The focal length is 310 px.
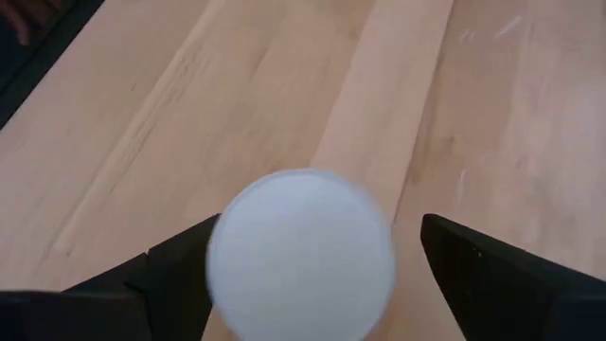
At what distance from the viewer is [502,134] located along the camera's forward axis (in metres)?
0.17

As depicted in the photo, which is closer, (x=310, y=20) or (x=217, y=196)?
(x=217, y=196)

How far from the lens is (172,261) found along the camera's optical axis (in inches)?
2.75

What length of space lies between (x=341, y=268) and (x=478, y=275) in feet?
0.12

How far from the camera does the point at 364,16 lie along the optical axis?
0.19m

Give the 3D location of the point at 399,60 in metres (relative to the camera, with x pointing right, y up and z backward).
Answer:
(0.059, 0.067, -0.183)

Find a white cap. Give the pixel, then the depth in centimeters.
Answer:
(301, 255), 7.6 centimeters

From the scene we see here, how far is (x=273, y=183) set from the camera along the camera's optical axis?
82mm

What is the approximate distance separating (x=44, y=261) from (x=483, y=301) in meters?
0.17

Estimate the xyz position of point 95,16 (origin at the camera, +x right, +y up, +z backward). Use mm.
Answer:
(-121, 91, -179)

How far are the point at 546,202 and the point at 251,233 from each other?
0.508 feet

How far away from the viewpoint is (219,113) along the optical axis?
0.17 metres

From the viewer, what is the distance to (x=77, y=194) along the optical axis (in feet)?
0.48

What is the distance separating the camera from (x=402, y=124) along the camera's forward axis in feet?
0.55

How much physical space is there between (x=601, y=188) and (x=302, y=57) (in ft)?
0.56

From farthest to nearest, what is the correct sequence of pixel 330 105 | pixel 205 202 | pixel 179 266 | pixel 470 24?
pixel 470 24
pixel 330 105
pixel 205 202
pixel 179 266

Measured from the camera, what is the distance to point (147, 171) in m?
0.15

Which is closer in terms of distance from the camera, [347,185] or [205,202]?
[347,185]
